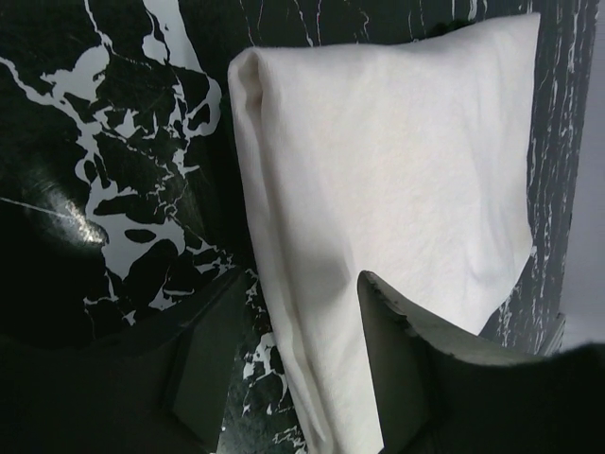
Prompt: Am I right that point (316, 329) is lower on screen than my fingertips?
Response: yes

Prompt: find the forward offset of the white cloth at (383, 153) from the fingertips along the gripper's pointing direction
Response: approx. 4.0 centimetres

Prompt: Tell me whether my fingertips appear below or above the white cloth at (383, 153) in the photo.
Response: below

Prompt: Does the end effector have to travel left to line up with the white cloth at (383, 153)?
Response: no

